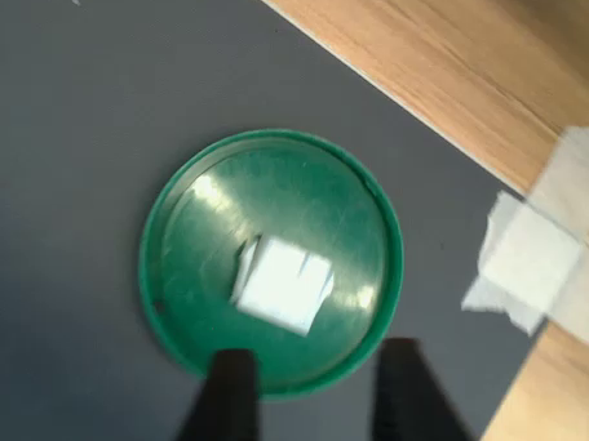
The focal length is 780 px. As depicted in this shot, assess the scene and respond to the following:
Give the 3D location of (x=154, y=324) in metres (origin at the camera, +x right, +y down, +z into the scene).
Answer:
(-0.043, 0.032, 0.241)

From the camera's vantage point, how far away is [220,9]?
0.812 ft

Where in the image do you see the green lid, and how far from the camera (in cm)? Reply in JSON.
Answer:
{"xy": [202, 214], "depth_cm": 24.8}

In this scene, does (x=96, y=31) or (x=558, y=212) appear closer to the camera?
(x=96, y=31)

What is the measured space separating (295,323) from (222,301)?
0.080ft

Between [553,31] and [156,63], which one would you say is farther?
[553,31]

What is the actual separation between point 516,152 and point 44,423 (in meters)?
0.18

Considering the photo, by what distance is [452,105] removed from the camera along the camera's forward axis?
0.28 m

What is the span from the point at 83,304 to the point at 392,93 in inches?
4.86

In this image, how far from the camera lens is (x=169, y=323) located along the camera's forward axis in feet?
0.81

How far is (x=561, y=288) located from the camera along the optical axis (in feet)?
0.97

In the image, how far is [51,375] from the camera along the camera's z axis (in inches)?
9.43

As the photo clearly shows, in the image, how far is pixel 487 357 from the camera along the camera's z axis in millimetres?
287

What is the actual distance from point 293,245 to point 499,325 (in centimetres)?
8.5

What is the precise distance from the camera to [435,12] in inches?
10.72

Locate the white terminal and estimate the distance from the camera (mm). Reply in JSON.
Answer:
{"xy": [283, 285], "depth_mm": 250}

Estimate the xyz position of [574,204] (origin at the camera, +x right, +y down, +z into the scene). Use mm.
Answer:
(104, -6, 295)

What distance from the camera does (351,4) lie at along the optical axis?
26.2 centimetres
